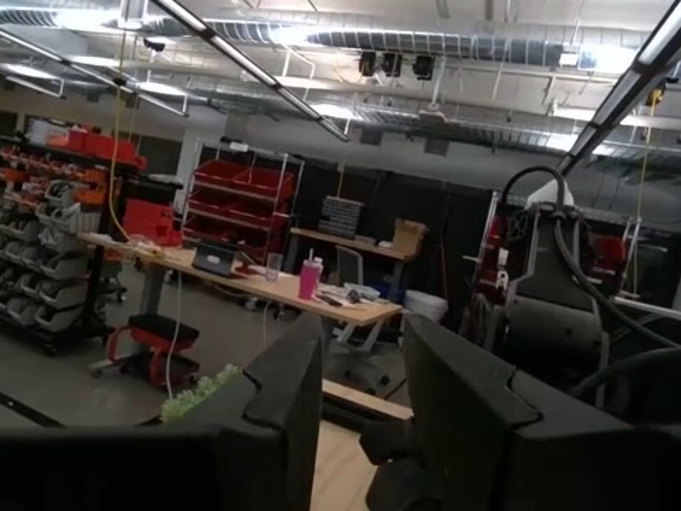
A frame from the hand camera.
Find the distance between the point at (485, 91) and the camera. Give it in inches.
Maybe 153.2 inches.
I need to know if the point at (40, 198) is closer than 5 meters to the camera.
Yes.
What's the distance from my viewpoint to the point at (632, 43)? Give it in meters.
2.849 meters.
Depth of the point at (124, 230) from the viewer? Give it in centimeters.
Roughly 283.5 centimeters from the viewpoint.
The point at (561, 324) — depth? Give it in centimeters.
Close to 32.0 centimeters.
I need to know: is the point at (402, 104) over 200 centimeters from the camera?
Yes.
